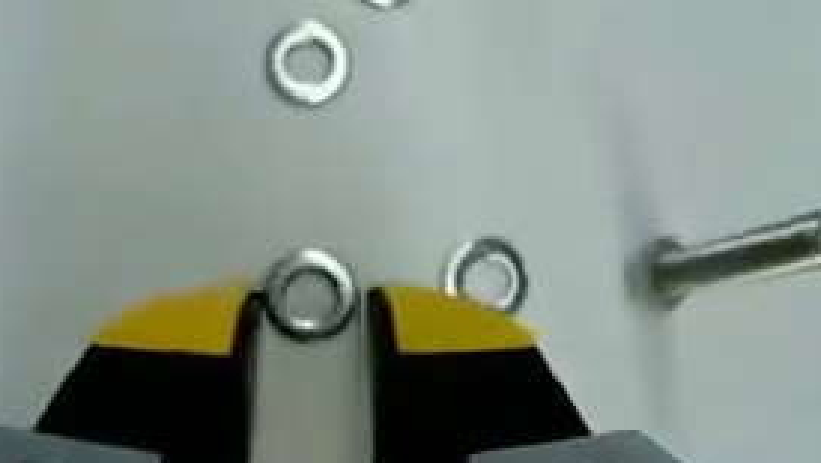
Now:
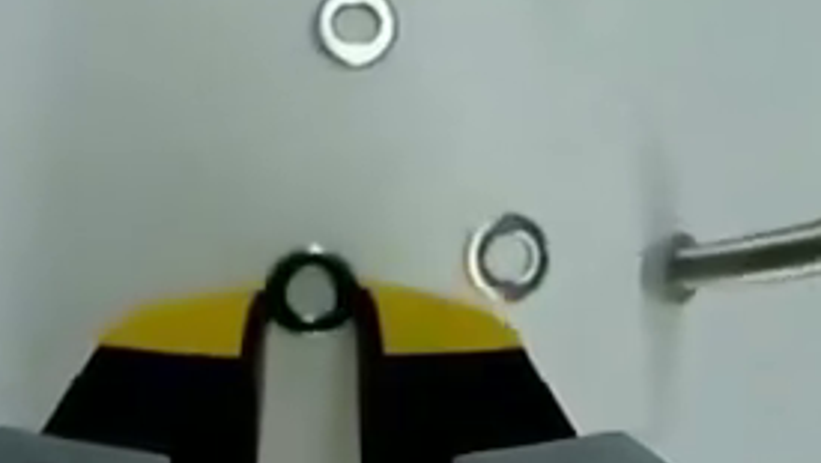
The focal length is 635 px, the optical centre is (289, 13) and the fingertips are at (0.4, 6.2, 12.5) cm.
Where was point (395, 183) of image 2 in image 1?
[365, 216]
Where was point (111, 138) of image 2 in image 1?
[78, 194]
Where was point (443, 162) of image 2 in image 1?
[413, 188]
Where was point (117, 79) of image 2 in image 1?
[78, 135]
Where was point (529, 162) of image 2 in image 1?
[502, 181]
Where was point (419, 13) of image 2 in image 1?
[372, 44]
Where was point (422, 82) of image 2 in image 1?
[382, 112]
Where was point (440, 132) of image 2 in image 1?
[405, 161]
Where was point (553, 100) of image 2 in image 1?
[518, 115]
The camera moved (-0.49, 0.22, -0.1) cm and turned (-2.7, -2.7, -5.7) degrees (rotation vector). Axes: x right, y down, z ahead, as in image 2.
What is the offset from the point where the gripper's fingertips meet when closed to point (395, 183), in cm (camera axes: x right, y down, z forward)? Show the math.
Same point in image 1: (365, 216)
Lens distortion: too large to triangulate
Estimated depth ≈ 13.3 cm
Right of the camera ≈ 2.3 cm
Down from the camera ≈ 3.7 cm
Offset = (right, down, depth) − fingertips = (2.3, 3.7, 13.3) − (0.4, 6.2, 12.5) = (1.9, -2.5, 0.8) cm
If I closed now, would that point be between the fingertips? no
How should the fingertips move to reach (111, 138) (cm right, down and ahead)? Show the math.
Same point in image 1: (78, 194)
Lens distortion: too large to triangulate
Estimated depth ≈ 13.8 cm
Right of the camera ≈ -4.0 cm
Down from the camera ≈ 2.8 cm
Offset = (right, down, depth) − fingertips = (-4.0, 2.8, 13.8) − (0.4, 6.2, 12.5) = (-4.4, -3.4, 1.3) cm
If I closed now, would that point be between the fingertips? no
